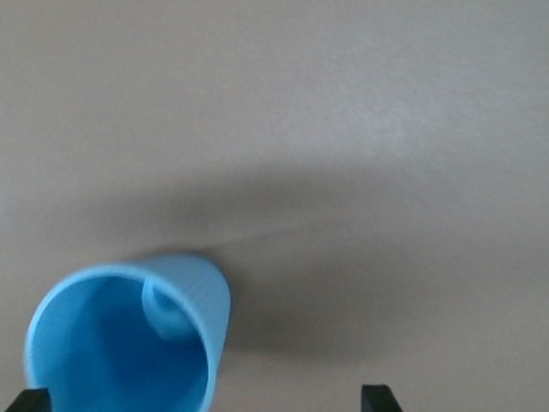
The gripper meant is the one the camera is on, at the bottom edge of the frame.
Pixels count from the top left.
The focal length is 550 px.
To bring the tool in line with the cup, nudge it left.
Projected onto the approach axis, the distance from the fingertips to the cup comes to 11.7 cm.
